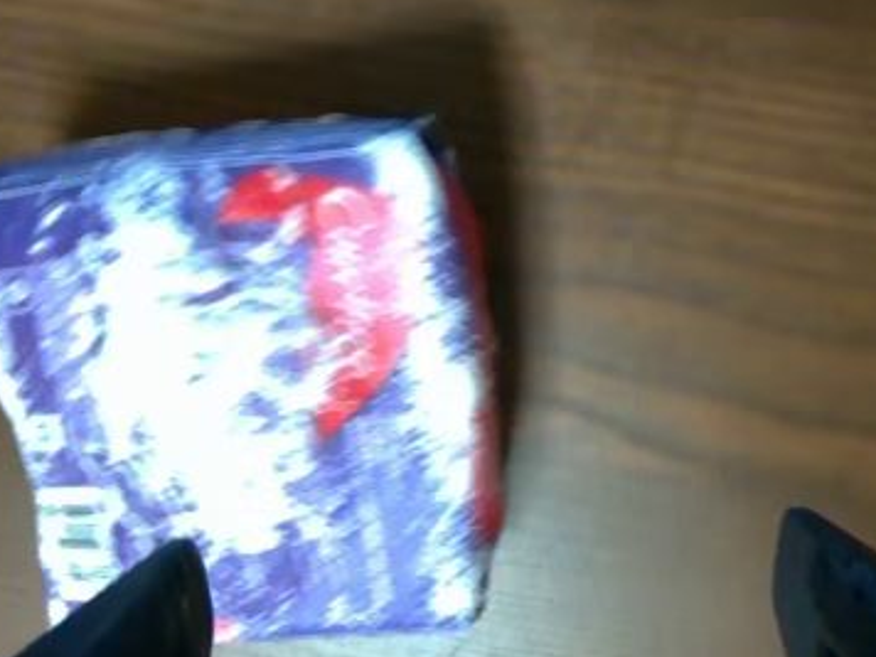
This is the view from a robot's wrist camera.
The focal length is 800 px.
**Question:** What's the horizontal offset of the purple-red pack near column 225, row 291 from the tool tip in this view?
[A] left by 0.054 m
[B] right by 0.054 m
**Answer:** A

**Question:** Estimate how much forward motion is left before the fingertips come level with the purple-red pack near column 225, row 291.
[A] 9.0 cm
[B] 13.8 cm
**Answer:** A

